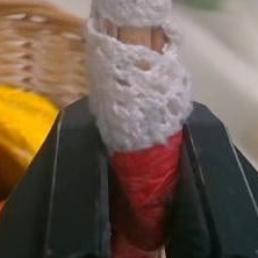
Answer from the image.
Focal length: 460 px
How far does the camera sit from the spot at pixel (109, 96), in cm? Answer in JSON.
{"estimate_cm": 6.5}
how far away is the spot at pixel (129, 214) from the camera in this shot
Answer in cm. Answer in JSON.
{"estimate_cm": 7.3}
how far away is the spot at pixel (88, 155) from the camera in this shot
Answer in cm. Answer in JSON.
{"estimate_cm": 6.6}
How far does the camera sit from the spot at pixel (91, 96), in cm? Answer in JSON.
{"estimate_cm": 6.9}
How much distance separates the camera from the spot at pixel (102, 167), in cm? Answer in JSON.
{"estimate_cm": 6.5}
